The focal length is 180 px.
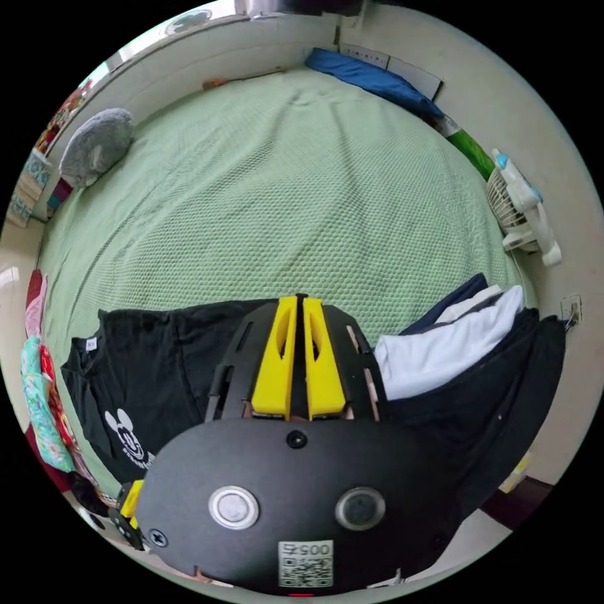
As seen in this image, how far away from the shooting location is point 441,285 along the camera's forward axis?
0.210 metres

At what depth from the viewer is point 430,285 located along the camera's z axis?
0.688 ft

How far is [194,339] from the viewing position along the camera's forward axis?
195 millimetres

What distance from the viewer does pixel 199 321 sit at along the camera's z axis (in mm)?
198

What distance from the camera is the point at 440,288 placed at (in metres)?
0.209
